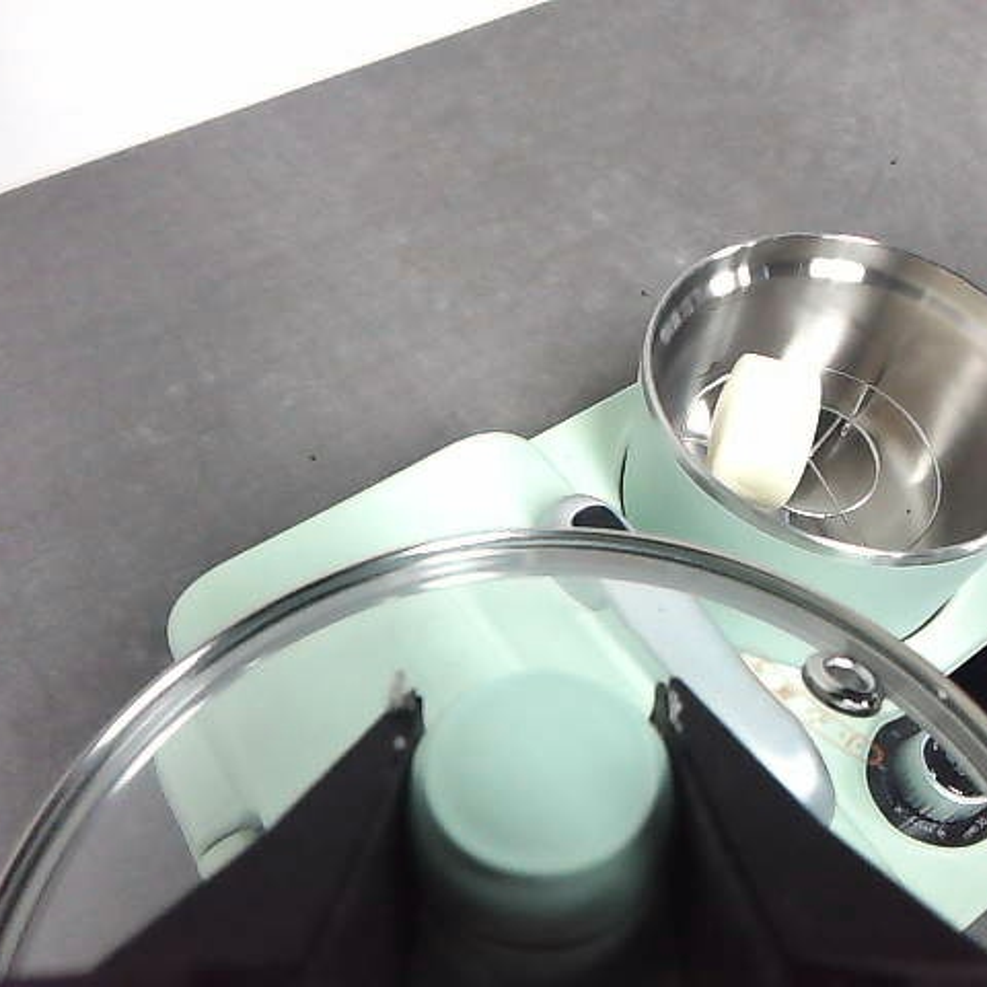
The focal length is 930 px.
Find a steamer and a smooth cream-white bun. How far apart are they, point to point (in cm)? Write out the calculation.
Steamer: pixel (940, 350), depth ≈ 38.5 cm
Smooth cream-white bun: pixel (765, 430), depth ≈ 36.2 cm
Offset across the image ≈ 8.4 cm
Depth offset = 38.5 - 36.2 = 2.3 cm
Distance = sqrt(offset across the image^2 + depth offset^2) = sqrt(8.4^2 + 2.3^2) = 8.7 cm
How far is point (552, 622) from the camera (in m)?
0.335
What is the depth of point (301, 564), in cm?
35.7
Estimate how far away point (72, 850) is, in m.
0.136
